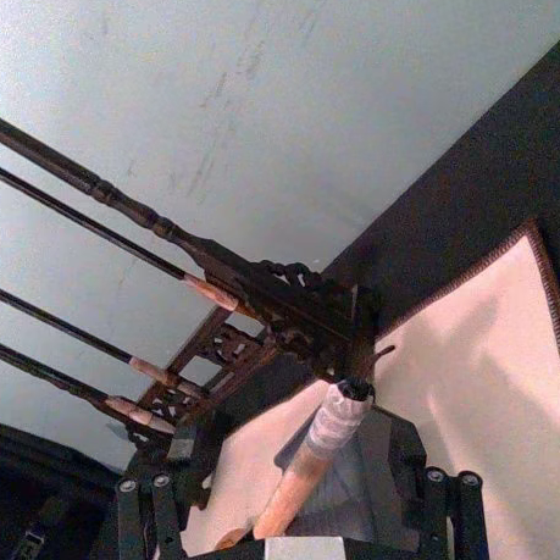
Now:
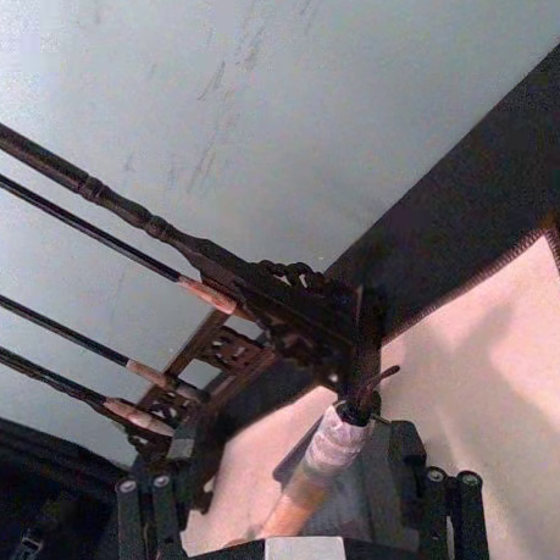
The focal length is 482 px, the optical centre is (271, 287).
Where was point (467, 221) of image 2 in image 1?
[457, 224]
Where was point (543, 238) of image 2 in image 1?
[525, 238]
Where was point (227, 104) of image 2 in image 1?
[228, 111]
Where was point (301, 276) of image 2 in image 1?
[300, 275]
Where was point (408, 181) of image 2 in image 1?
[400, 186]
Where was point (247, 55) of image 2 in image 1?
[247, 65]
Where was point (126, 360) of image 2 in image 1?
[129, 357]
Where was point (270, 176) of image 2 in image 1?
[268, 181]
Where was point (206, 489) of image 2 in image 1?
[205, 486]
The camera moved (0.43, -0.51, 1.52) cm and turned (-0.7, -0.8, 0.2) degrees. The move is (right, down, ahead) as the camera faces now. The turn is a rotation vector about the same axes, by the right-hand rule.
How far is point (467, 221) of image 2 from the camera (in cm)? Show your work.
In image 1: (457, 224)
Lens distortion: small
With the camera's turn undone = (457, 224) rotated by (0.7, 0.8, -0.2) degrees = (465, 217)
Shift in y = 217 − 221 = -4 px, too small to triangulate
Depth by eye ≈ 29.9 cm
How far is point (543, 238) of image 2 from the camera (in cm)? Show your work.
In image 1: (525, 238)
Lens distortion: small
With the camera's turn undone = (525, 238) rotated by (0.7, 0.8, -0.2) degrees = (534, 231)
Shift in x = 534 − 543 = -9 px, too small to triangulate
Depth by eye ≈ 22.3 cm
